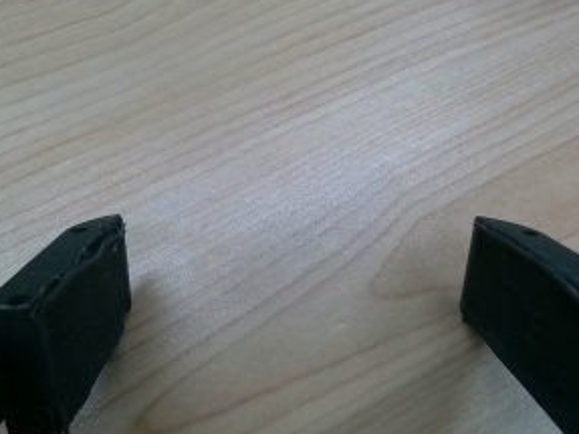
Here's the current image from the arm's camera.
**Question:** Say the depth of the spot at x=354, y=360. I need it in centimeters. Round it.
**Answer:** Looks like 10 centimeters.

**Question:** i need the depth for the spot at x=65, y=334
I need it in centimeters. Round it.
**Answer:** It's about 6 centimeters away.

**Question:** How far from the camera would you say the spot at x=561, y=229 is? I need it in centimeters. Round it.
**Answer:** I'd estimate 12 centimeters.

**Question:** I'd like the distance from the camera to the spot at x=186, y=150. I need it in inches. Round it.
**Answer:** Roughly 5 inches.

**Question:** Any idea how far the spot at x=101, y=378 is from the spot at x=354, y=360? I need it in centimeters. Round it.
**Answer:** Somewhere around 6 centimeters.

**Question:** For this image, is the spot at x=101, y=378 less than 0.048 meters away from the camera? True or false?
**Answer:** false

